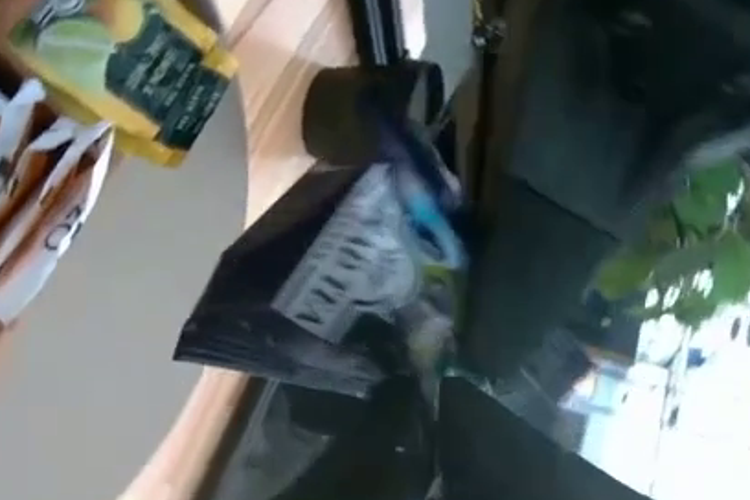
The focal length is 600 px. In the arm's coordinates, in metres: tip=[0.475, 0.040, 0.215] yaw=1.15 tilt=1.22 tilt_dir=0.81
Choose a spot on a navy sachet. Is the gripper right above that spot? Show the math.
Navy sachet: at (328, 285)
Spot straight below the gripper: (357, 378)
Error right in the image ≈ 0.004 m
Error up in the image ≈ 0.017 m
Image right, in the arm's axes = (cos(yaw), sin(yaw)) = (cos(1.15), sin(1.15)) = (0.408, 0.913)
Image up, in the arm's axes = (-sin(yaw), cos(yaw)) = (-0.913, 0.408)
Move = error right * image right + error up * image up = 0.004 * (0.408, 0.913) + 0.017 * (-0.913, 0.408) = (-0.014, 0.011) m
Goal = tip + move = (0.475, 0.040) + (-0.014, 0.011) = (0.461, 0.051) m
Distance to move = sqrt((-0.014)^2 + 0.011^2) = 0.018 m
Lined up (within 0.02 m)? 0.018 < 0.02, so yes
